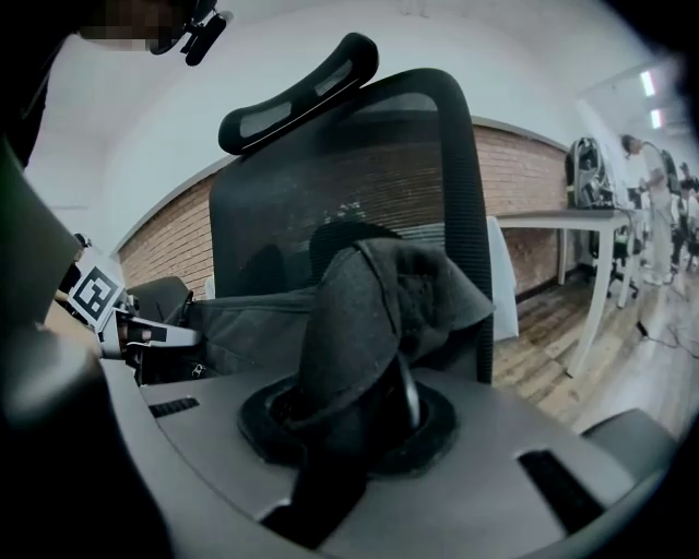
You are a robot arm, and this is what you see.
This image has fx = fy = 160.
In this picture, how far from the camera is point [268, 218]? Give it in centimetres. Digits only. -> 23.1
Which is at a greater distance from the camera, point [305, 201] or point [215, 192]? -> point [215, 192]
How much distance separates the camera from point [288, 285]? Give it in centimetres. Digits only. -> 21.5
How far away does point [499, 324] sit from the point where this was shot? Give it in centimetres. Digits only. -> 35.5
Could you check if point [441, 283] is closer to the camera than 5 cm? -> No.
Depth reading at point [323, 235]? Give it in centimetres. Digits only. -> 19.8
